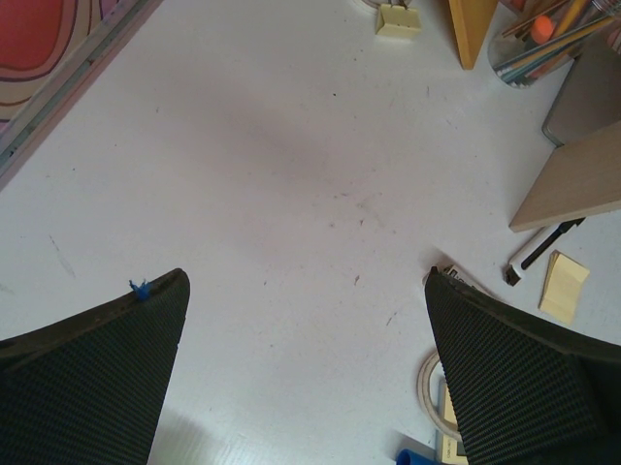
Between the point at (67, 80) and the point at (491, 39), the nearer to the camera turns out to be the point at (67, 80).
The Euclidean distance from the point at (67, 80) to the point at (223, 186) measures 0.211 metres.
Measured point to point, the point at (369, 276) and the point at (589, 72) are 0.468 metres apart.
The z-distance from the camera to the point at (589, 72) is 0.552 metres.
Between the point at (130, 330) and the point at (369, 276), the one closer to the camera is the point at (130, 330).
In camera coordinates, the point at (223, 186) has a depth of 0.383 metres.
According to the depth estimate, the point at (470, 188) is 0.466 metres from the camera.
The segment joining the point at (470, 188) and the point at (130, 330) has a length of 0.445 metres.
